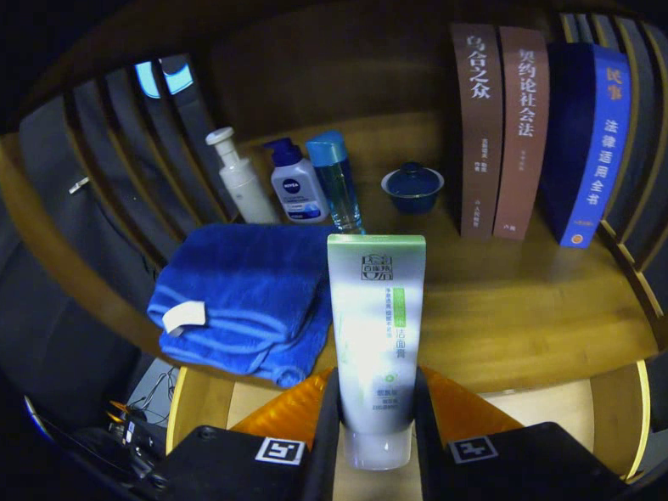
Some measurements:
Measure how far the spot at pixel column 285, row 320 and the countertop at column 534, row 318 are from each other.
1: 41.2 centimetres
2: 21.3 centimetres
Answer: 2: 21.3 centimetres
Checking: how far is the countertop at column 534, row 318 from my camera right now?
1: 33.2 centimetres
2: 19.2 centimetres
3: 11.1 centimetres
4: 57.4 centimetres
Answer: 2: 19.2 centimetres
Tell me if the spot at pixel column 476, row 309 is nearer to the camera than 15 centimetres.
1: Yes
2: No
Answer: 2: No
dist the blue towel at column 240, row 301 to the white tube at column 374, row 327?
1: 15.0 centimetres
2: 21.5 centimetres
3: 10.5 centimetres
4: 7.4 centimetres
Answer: 1: 15.0 centimetres
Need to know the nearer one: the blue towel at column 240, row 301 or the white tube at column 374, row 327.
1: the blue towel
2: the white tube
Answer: 2: the white tube
